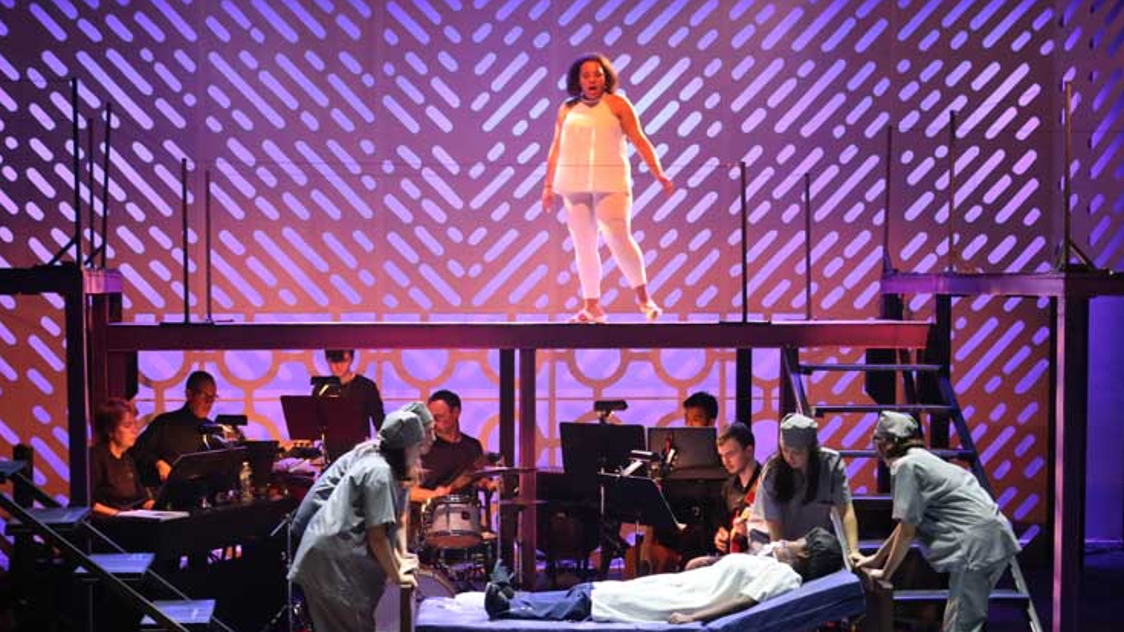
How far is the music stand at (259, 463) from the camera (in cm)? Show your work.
Endpoints: (261, 440), (261, 490)
Actual size: about 28.7 cm
Apparent size = 490 - 440 = 50 px
Focal length: about 1540 px
Depth = focal length * actual size / apparent size = 1540 * 28.7 / 50 = 884.0 cm
